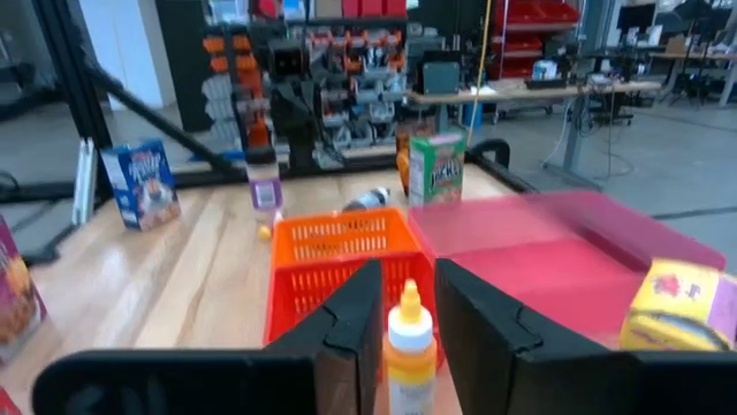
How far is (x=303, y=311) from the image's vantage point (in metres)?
0.373

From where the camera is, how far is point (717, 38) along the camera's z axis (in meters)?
4.933

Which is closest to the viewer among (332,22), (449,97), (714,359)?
(714,359)

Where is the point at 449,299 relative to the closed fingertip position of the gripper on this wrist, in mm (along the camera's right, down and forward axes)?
(8, 3, -20)

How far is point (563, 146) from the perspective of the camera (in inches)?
136.14

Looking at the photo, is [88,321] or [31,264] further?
[31,264]

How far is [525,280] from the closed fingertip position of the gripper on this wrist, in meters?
0.356

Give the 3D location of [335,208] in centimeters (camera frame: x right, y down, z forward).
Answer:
(-6.0, -0.3, 62.5)

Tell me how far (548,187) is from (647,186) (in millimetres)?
762

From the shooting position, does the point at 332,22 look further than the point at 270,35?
Yes

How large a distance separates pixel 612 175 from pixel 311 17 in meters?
2.549

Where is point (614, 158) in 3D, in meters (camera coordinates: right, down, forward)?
(2.204, -0.468, 3.367)

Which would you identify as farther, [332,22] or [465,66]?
[465,66]

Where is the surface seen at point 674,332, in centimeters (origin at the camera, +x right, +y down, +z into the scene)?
(14.7, 5.9, 17.9)

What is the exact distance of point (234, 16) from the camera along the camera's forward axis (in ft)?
8.314

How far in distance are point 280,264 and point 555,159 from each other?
3374 millimetres

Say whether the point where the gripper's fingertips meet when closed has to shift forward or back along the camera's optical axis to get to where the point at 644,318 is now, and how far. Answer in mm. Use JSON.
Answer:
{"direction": "forward", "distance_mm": 79}

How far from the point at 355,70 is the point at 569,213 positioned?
1902mm

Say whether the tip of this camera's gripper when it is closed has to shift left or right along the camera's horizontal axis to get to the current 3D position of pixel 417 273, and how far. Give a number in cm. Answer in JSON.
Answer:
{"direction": "right", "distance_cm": 3.5}

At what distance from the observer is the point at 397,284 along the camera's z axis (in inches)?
15.02

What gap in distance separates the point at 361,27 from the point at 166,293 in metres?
2.042

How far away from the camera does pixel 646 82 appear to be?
8.283 ft

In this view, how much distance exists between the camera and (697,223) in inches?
86.55

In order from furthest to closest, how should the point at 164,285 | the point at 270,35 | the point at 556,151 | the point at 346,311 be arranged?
the point at 556,151 > the point at 270,35 > the point at 164,285 > the point at 346,311

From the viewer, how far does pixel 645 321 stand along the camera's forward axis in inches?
7.37

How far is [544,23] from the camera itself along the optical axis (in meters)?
4.356

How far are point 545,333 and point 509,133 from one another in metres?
4.413
